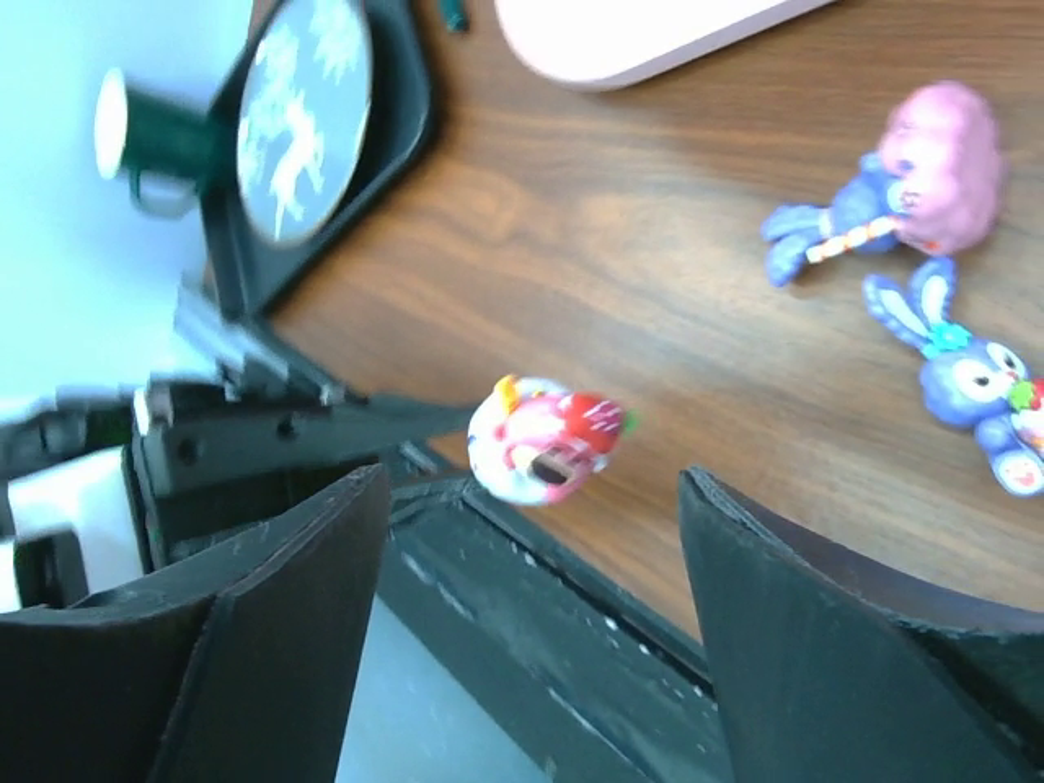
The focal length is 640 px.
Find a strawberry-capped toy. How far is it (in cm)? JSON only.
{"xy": [542, 436], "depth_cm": 18.4}
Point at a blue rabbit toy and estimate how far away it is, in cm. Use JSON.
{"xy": [973, 374], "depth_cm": 22.4}
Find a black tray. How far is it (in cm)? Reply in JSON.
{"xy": [255, 273], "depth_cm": 62.9}
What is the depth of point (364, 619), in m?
0.13
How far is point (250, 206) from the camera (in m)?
0.59
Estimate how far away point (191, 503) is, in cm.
21.6
